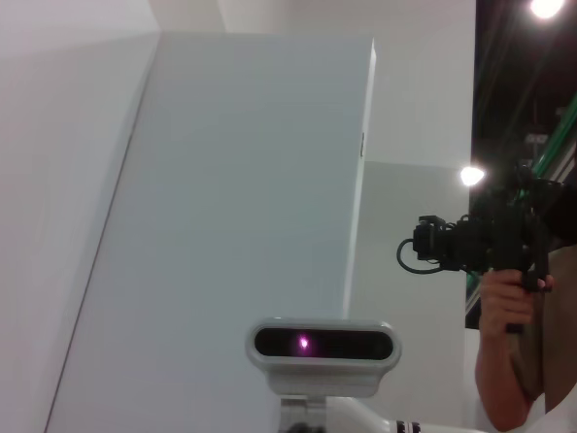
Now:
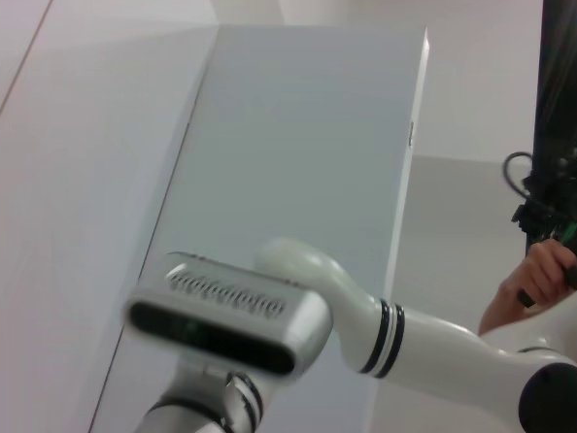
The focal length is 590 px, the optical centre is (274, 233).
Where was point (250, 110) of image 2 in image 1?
[196, 122]
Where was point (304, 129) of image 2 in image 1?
[254, 143]
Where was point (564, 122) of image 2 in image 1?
[495, 123]
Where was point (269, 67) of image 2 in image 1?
[214, 77]
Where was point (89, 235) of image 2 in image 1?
[26, 265]
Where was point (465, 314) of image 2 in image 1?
[412, 317]
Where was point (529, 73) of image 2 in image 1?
[465, 78]
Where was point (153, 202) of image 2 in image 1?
[95, 223]
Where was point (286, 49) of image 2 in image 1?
[231, 59]
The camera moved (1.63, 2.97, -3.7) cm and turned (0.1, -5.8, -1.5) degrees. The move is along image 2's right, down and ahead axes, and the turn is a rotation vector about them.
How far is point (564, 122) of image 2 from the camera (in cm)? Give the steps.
Same point in image 1: (495, 123)
Lens distortion: small
Corrected for the turn = (495, 123) rotated by (-0.1, 5.8, 1.5) degrees = (569, 126)
Parallax in x = 569 − 564 = 5 px, too small to triangulate
Estimated depth ≈ 395.9 cm
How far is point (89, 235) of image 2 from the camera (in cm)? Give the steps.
Same point in image 1: (26, 265)
Lens distortion: small
Corrected for the turn = (26, 265) rotated by (-0.1, 5.8, 1.5) degrees = (93, 259)
Parallax in y = 259 − 235 = 24 px
Pixels from centre = 259 − 233 = 26 px
Depth = (focal length × move down − pixels from centre × move ahead) / parallax = (590 × 2.97 − 26 × (-3.7)) / 24 = (1752.3 − (-96.2)) / 24 = 1848.5 / 24 = 77.0 cm
